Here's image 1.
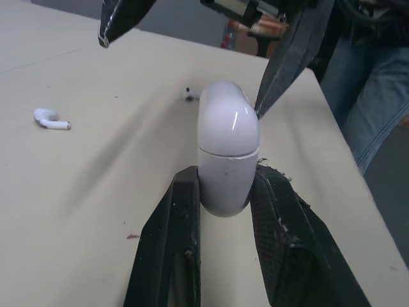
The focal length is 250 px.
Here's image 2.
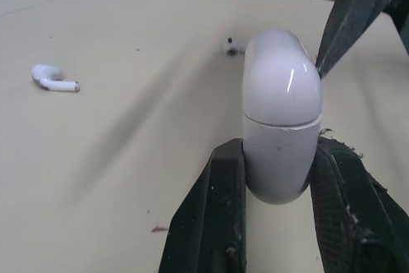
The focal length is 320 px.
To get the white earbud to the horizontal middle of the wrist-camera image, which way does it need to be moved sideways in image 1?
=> right
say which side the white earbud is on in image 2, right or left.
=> left
